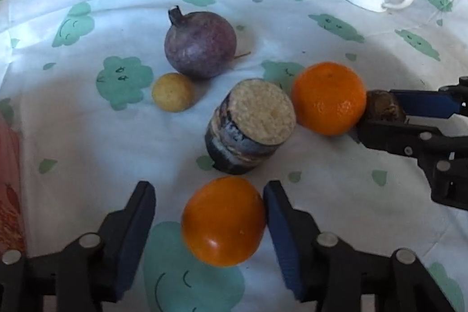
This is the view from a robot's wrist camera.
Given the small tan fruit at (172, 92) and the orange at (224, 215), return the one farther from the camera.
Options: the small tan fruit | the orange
the small tan fruit
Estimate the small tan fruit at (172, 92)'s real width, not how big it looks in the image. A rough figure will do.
3 cm
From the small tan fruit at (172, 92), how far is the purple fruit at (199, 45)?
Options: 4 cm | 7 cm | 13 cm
4 cm
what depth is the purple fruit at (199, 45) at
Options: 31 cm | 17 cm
17 cm
